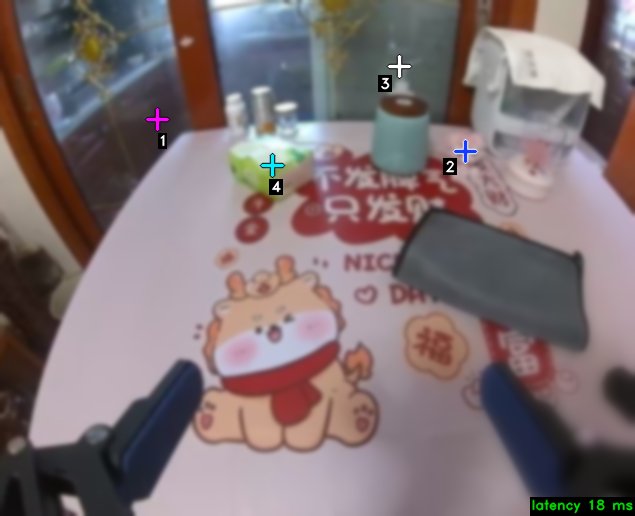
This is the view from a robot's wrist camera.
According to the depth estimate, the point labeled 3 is 72.5 cm from the camera.
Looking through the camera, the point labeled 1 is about 88.0 cm away.
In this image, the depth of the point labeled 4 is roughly 55.1 cm.
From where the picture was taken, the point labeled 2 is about 58.5 cm away.
